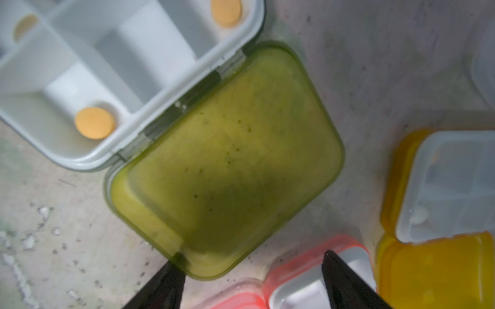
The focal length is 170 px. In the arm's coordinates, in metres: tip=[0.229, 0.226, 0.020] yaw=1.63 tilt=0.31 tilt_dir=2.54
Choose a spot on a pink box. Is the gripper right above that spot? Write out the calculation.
Pink box: at (294, 278)
Spot straight below the gripper: (247, 247)
Error right in the image ~ 0.027 m
Error up in the image ~ -0.017 m
Image right, in the arm's axes = (cos(yaw), sin(yaw)) = (cos(1.63), sin(1.63)) = (-0.059, 0.998)
Image up, in the arm's axes = (-sin(yaw), cos(yaw)) = (-0.998, -0.059)
Move = error right * image right + error up * image up = 0.027 * (-0.059, 0.998) + (-0.017) * (-0.998, -0.059) = (0.015, 0.028) m
Target = tip + move = (0.229, 0.226) + (0.015, 0.028) = (0.244, 0.254) m
Length of the move = sqrt(0.015**2 + 0.028**2) = 0.032 m
Lined up (within 0.02 m)? 0.032 >= 0.02, so no
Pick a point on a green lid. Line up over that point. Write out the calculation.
Green lid: at (227, 165)
Spot straight below the gripper: (247, 247)
Error right in the image ~ -0.010 m
Error up in the image ~ 0.048 m
Image right, in the arm's axes = (cos(yaw), sin(yaw)) = (cos(1.63), sin(1.63)) = (-0.059, 0.998)
Image up, in the arm's axes = (-sin(yaw), cos(yaw)) = (-0.998, -0.059)
Move = error right * image right + error up * image up = -0.010 * (-0.059, 0.998) + 0.048 * (-0.998, -0.059) = (-0.047, -0.013) m
Target = tip + move = (0.229, 0.226) + (-0.047, -0.013) = (0.182, 0.213) m
Length of the move = sqrt((-0.047)**2 + (-0.013)**2) = 0.049 m
Already lined up (within 0.02 m)? 0.049 >= 0.02, so no
